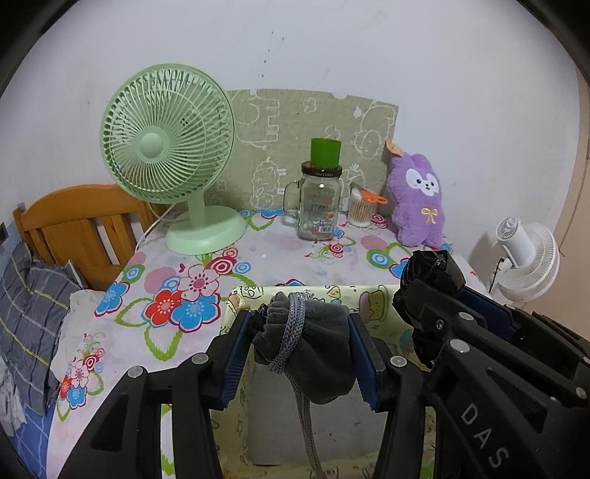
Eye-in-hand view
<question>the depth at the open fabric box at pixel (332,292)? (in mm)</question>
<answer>~194 millimeters</answer>
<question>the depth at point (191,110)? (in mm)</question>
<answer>~213 millimeters</answer>
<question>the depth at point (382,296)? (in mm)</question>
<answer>~200 millimeters</answer>
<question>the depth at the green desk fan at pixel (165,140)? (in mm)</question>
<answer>~222 millimeters</answer>
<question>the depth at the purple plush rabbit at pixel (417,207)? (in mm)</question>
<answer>~410 millimeters</answer>
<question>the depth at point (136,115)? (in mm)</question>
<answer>~194 millimeters</answer>
